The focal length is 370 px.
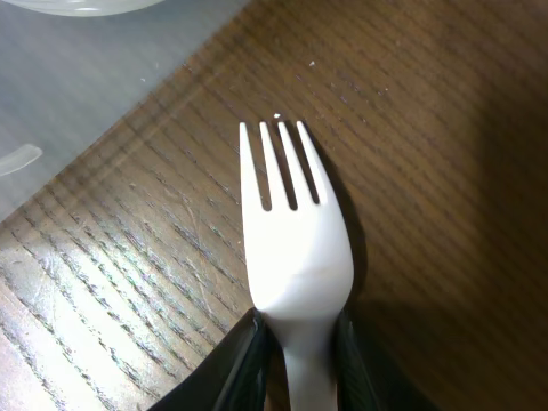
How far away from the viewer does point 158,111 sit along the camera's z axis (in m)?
0.102

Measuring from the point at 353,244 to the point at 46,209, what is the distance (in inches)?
3.29

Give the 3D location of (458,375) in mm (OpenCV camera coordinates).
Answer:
(49, 45, 94)

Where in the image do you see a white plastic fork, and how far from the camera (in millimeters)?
(296, 251), 97 millimeters

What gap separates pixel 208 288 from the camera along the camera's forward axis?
0.330 feet

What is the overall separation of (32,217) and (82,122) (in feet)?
0.096

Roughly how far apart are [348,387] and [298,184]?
5.0cm

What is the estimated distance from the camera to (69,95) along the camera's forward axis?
104 millimetres

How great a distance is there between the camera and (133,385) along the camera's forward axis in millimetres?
102

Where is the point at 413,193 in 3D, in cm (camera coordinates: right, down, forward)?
(3.7, -0.3, 9.6)

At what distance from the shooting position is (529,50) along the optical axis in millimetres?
94

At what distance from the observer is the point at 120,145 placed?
103 mm

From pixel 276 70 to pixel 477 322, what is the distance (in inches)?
3.38

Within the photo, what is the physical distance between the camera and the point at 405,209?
9.6cm

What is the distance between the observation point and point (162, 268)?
0.102 meters
